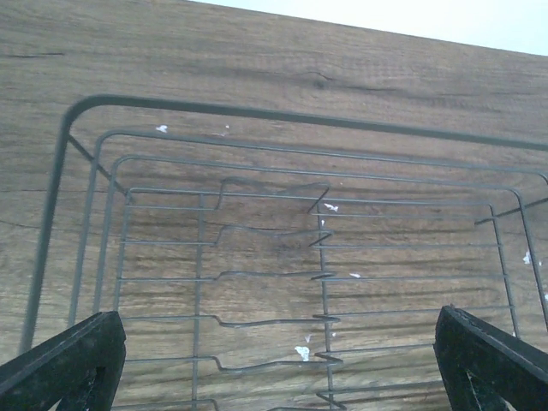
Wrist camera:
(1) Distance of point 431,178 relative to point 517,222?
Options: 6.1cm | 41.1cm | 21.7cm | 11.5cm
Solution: 11.5cm
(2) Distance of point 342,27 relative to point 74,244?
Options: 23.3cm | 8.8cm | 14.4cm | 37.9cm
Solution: 37.9cm
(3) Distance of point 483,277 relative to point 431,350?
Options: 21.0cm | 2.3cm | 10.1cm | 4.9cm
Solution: 10.1cm
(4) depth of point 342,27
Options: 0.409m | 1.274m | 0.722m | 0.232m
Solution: 0.409m
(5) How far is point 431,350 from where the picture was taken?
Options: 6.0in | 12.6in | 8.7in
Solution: 12.6in
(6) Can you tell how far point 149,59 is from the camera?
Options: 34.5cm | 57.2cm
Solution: 34.5cm
